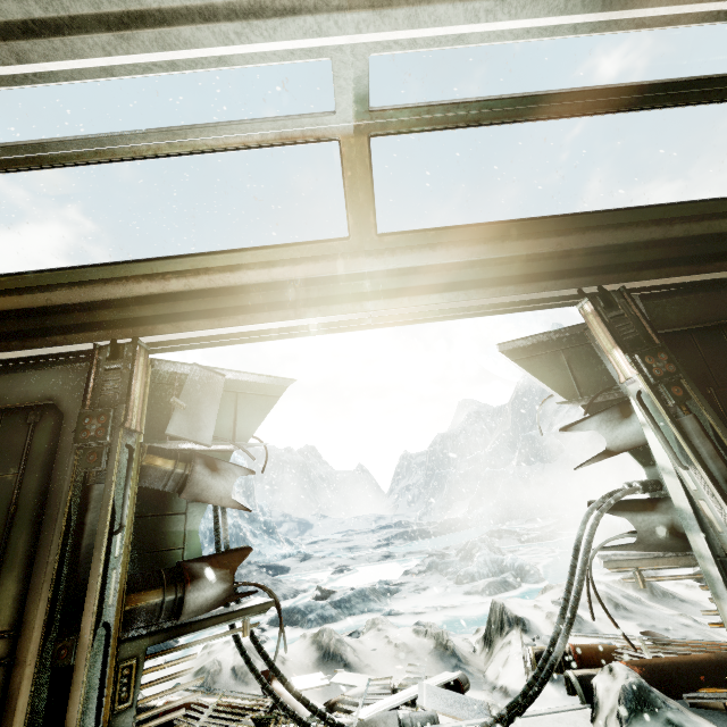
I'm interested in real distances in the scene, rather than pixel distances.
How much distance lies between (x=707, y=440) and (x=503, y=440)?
68143 millimetres

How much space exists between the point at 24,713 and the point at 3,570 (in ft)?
2.68

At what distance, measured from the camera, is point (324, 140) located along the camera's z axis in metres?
2.27

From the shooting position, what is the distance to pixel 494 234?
255 centimetres

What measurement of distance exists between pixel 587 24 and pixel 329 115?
143cm

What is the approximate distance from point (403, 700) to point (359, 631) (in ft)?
17.1

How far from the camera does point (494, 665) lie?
4250mm

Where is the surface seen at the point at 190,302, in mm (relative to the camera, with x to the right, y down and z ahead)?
(-1230, -431, 2580)

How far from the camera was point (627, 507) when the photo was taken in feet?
9.05

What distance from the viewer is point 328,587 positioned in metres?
15.4

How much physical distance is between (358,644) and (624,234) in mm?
5824

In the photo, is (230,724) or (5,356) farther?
(230,724)

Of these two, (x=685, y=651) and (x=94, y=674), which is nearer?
(x=94, y=674)

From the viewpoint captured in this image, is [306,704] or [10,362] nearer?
[306,704]

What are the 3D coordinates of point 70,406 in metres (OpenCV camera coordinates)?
(-2.03, 0.30, 2.52)

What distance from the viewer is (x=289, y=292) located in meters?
2.60

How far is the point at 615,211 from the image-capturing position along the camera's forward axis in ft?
8.38

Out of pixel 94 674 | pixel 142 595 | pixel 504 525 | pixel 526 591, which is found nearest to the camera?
pixel 94 674

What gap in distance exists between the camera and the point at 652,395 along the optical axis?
229 cm

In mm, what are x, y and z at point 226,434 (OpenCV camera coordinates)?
(-1182, 613, 3139)

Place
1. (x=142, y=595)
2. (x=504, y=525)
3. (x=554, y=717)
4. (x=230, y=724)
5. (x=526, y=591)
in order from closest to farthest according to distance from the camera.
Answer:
1. (x=142, y=595)
2. (x=554, y=717)
3. (x=230, y=724)
4. (x=526, y=591)
5. (x=504, y=525)

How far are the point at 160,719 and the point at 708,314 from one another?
4542mm

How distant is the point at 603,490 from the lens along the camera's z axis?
38406mm
